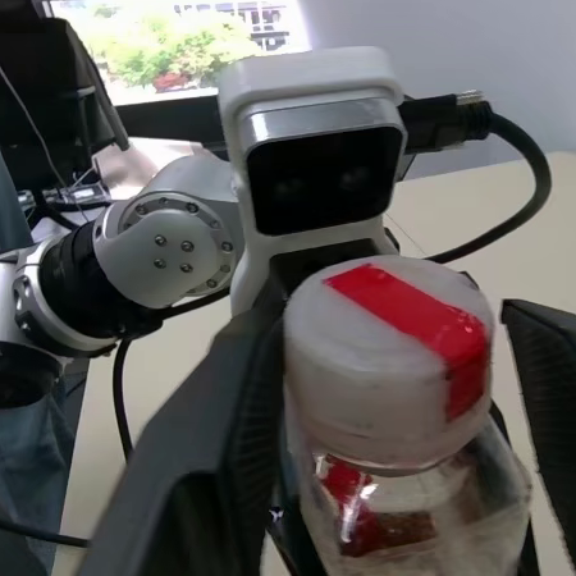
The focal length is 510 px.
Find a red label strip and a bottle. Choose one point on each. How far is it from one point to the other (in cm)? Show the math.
Red label strip: pixel (448, 332), depth ≈ 8.4 cm
Bottle: pixel (406, 346), depth ≈ 8.2 cm
Gap across the image ≈ 0.8 cm
Depth gap = 8.4 − 8.2 = 0.2 cm
Distance = √(gap across the image² + depth gap²) = √(0.8² + 0.2²) = 0.8 cm
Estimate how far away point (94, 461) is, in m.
0.369
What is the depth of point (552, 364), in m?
0.078
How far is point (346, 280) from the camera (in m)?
0.097
